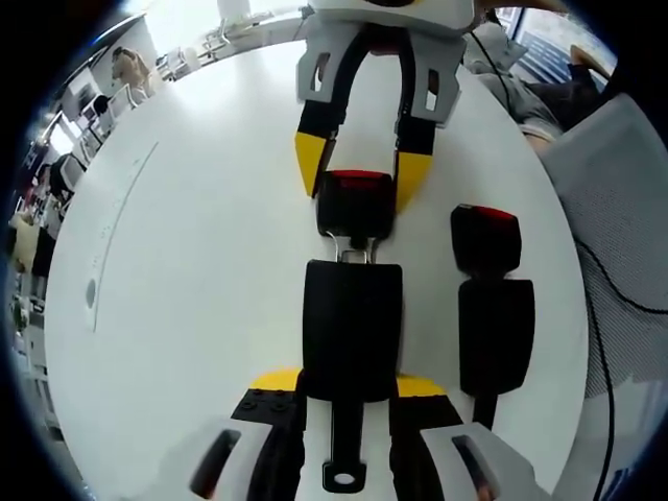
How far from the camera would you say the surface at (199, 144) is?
roughly 18.9 centimeters
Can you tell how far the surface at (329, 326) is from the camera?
roughly 10.5 centimeters
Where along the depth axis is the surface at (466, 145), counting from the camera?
roughly 18.1 centimeters
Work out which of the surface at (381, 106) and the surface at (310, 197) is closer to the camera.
the surface at (310, 197)
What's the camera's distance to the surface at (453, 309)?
roughly 13.3 centimeters
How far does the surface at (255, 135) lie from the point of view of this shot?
roughly 18.6 centimeters
